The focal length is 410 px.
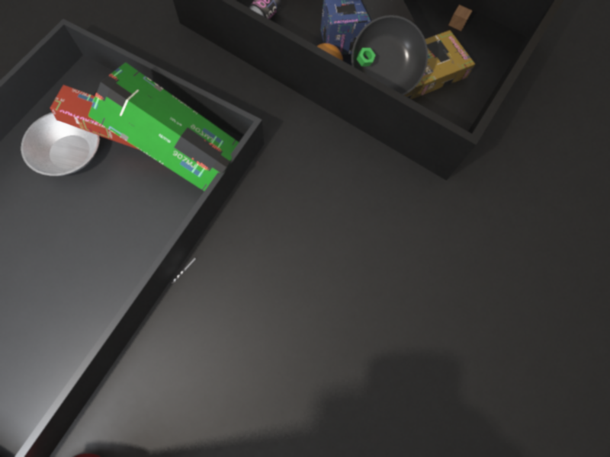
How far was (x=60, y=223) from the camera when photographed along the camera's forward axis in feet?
2.178

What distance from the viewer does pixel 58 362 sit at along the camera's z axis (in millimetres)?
594

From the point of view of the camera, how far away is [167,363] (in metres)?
0.603

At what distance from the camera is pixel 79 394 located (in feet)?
1.792

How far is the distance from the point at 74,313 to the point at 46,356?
0.067m

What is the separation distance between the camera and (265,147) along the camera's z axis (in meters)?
0.731

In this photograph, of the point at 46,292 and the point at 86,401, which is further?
the point at 46,292

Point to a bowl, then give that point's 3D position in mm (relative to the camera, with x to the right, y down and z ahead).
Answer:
(57, 147), at (-424, -139, 705)

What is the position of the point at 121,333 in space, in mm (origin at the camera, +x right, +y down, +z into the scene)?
(-255, 146, 573)

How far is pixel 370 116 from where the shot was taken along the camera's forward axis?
2.315ft

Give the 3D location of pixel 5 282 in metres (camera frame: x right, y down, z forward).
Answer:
(-0.457, 0.083, 0.628)

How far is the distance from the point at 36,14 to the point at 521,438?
44.28 inches

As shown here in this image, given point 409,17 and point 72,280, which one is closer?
point 72,280

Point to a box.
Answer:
(162, 126)

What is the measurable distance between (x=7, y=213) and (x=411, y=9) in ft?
2.768

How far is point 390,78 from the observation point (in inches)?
29.15

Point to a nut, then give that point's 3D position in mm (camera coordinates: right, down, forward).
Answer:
[368, 54], at (110, -302, 713)

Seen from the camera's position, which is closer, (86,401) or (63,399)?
(63,399)

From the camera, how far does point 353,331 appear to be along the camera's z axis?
0.631m

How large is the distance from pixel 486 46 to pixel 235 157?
57.1cm
